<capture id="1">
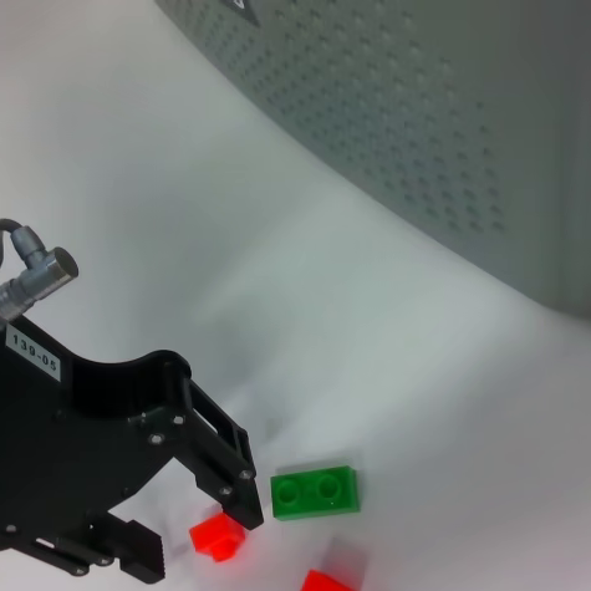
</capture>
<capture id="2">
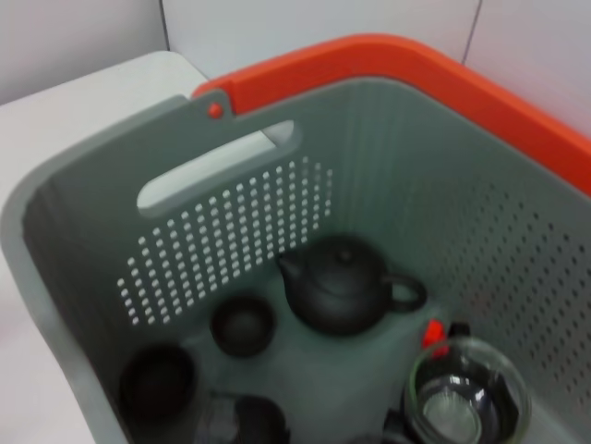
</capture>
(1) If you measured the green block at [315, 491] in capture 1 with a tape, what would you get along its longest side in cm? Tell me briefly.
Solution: 3.2 cm or so.
